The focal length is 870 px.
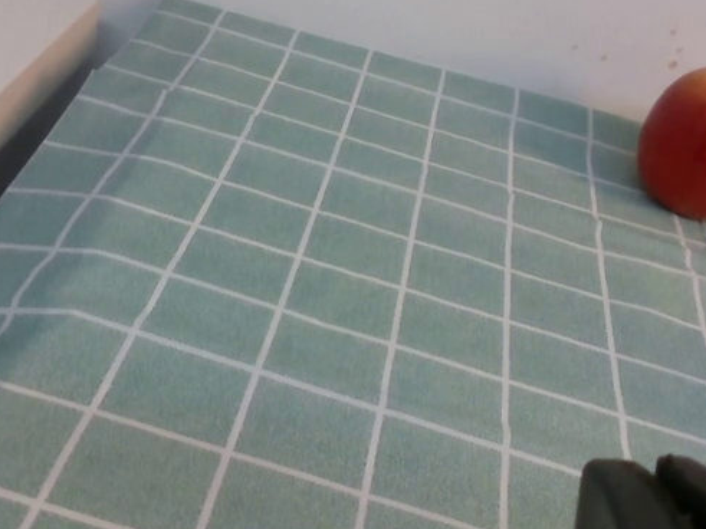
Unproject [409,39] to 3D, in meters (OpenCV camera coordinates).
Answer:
(0.037, -0.151, 0.597)

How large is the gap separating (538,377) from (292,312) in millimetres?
107

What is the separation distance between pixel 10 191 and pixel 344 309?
0.515 ft

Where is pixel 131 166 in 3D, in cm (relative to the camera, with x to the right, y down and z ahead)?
(-10.7, -4.8, 42.4)

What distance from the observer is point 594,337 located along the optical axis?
1.320ft

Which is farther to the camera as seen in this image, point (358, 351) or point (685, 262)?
point (685, 262)

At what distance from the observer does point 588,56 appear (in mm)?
591

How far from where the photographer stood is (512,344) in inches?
15.10

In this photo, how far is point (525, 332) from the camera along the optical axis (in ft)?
1.287

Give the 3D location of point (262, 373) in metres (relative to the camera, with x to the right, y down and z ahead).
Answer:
(-0.034, 0.041, 0.329)

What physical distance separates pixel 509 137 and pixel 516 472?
0.274 metres

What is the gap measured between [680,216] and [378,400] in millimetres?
268

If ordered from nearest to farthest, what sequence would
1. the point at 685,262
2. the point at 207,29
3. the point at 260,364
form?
the point at 260,364 < the point at 685,262 < the point at 207,29

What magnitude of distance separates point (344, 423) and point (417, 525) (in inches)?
1.87

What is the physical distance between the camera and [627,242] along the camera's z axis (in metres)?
0.479

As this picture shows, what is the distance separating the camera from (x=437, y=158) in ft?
1.652

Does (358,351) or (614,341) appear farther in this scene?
(614,341)

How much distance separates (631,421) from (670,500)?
27.5 centimetres

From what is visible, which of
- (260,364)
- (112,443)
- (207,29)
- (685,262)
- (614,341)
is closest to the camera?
(112,443)

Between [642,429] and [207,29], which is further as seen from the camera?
[207,29]

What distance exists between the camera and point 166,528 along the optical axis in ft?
0.865

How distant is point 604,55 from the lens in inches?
23.22

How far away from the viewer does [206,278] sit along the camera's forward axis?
367 millimetres
